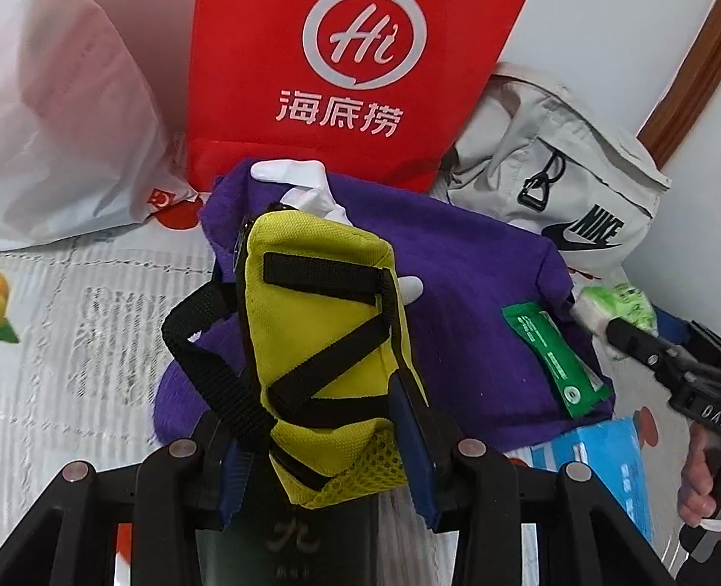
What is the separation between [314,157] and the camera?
283 mm

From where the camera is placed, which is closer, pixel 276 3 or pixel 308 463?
pixel 308 463

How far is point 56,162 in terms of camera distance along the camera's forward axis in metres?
0.144

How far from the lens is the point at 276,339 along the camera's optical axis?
0.112 m

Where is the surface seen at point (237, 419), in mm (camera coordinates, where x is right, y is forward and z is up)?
(-30, 83, -31)

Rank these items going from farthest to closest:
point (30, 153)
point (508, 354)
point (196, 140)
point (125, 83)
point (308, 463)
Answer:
1. point (508, 354)
2. point (196, 140)
3. point (125, 83)
4. point (30, 153)
5. point (308, 463)

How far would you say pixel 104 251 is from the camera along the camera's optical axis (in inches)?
8.70

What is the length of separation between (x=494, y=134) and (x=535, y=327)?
18.4 centimetres

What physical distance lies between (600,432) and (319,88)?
12.58 inches

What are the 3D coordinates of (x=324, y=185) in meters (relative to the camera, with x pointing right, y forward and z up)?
(-0.027, 0.271, 0.082)

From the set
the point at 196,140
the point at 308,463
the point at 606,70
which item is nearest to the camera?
the point at 308,463

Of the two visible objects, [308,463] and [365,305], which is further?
[365,305]

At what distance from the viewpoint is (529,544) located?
0.676ft

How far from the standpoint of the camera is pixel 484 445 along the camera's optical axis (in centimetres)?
7.9

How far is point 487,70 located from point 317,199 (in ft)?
0.572

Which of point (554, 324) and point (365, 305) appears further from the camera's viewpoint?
point (554, 324)

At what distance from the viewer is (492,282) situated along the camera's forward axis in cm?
34.1

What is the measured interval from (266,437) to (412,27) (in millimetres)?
252

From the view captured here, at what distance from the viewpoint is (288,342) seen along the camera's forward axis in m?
0.114

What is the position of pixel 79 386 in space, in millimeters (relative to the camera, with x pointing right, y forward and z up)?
(-165, 168, -58)

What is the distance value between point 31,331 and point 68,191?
96mm

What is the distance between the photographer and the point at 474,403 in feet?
0.844

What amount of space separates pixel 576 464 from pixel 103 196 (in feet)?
0.905
